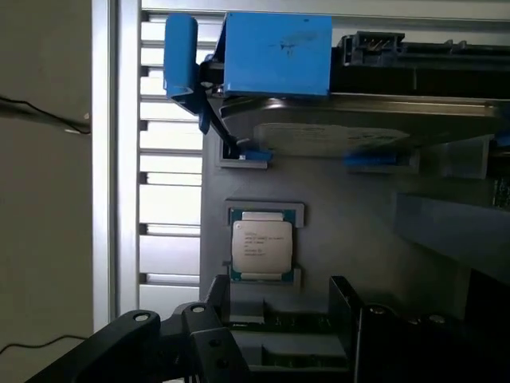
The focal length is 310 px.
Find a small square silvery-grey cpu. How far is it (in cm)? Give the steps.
Position in the image: (260, 242)
Endpoints: (232, 246), (291, 248)
Size in pixels = √((291 − 232)² + (248 − 246)²) = 59 px
True size ≈ 4.1 cm
Distance from the camera = focal length × true size / size in pixels = 310 × 4.1 / 59 = 21.5 cm
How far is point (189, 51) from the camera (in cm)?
6.9
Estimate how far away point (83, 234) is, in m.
1.048
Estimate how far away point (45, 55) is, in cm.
101.6
